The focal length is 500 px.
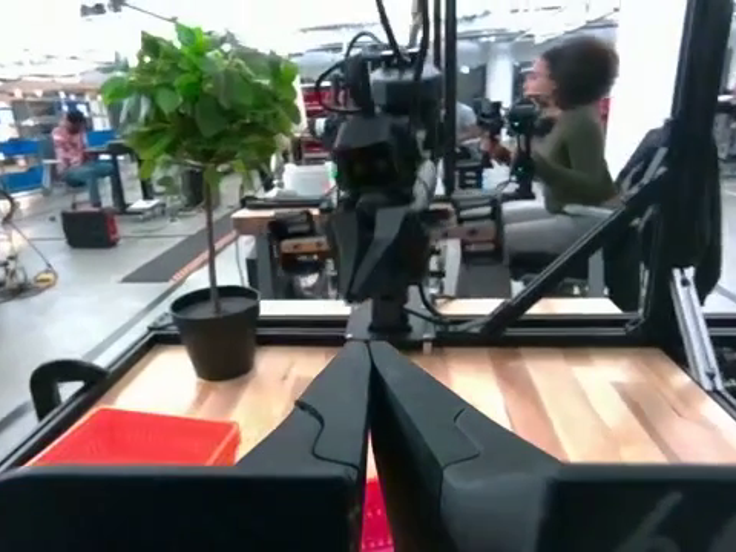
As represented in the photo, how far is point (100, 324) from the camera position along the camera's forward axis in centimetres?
290.4

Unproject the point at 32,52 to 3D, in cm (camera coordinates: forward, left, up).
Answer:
(424.5, 303.7, 202.4)

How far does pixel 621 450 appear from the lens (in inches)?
19.75

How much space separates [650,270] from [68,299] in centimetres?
358.4

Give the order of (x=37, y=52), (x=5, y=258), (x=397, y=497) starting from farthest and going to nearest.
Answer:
(x=37, y=52) > (x=5, y=258) > (x=397, y=497)

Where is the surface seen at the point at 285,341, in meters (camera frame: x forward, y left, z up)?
(0.746, 0.126, -0.099)

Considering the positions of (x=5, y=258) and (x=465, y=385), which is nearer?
(x=465, y=385)

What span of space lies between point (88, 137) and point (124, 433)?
207.25 inches

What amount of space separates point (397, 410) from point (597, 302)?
32.23 inches

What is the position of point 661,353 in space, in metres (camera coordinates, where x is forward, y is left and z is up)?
(0.686, -0.388, -0.103)

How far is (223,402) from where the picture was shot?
59.9cm

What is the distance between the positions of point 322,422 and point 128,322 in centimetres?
320.9

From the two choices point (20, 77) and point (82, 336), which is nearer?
point (82, 336)

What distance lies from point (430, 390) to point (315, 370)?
604 millimetres

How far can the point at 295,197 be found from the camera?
1946mm

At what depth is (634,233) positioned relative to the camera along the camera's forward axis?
712 millimetres

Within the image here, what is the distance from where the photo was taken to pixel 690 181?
0.634 m

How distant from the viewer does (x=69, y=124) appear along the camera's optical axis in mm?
4590

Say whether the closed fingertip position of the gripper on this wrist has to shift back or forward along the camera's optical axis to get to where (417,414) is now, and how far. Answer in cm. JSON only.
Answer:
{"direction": "back", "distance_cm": 3.8}

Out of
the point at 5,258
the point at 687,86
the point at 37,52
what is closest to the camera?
the point at 687,86

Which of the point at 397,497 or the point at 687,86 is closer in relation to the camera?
the point at 397,497

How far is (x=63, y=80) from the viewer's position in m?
4.534

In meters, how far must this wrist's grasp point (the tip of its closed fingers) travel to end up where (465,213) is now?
0.296

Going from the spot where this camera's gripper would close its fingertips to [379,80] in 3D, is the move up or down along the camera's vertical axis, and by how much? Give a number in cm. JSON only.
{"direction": "up", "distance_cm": 18.2}

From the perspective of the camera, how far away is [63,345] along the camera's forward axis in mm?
2649

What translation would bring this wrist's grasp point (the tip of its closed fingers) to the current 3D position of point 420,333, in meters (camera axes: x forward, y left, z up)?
(0.608, -0.073, -0.062)

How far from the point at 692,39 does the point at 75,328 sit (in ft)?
10.350
